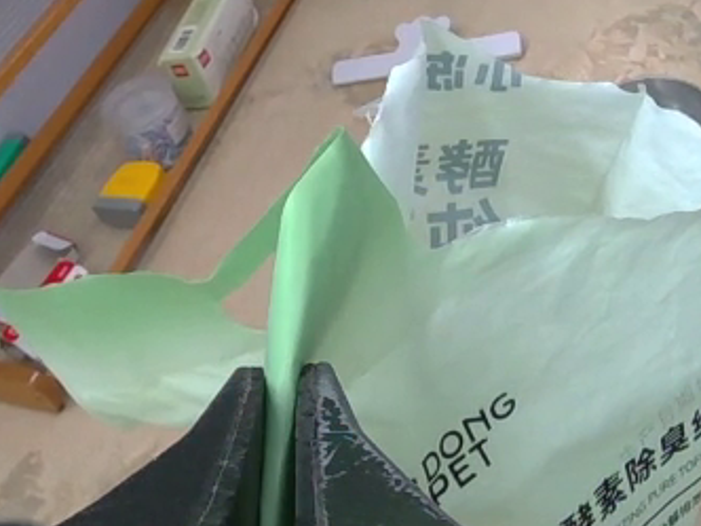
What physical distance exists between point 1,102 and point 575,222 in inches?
24.44

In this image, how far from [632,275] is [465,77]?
0.07m

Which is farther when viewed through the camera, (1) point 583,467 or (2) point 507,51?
(2) point 507,51

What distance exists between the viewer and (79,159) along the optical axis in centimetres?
70.2

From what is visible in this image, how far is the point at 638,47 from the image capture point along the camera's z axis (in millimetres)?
582

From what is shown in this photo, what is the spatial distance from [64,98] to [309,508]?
0.74 meters

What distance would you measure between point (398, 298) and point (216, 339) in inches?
3.33

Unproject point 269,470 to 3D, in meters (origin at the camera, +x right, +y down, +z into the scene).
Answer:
(-0.012, 0.031, 0.123)

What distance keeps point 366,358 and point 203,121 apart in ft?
1.67

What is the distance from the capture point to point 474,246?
200 millimetres

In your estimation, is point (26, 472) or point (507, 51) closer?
point (26, 472)

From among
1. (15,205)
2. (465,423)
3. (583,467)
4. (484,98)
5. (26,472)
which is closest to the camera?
(465,423)

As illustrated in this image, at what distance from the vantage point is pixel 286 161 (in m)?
0.62

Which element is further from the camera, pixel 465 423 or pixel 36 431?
pixel 36 431

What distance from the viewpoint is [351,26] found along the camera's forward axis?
2.315 feet

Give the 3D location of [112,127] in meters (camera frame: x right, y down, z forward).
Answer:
(-0.187, -0.106, 0.639)

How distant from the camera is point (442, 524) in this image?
8.0cm

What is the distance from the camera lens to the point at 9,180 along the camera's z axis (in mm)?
692

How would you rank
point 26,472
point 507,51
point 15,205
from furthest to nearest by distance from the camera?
point 15,205 → point 507,51 → point 26,472

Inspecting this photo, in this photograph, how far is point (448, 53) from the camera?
0.24 metres

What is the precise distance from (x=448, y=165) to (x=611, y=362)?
7.5cm

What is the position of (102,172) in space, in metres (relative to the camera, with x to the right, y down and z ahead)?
(-0.208, -0.076, 0.681)

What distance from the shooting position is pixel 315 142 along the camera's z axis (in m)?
0.62
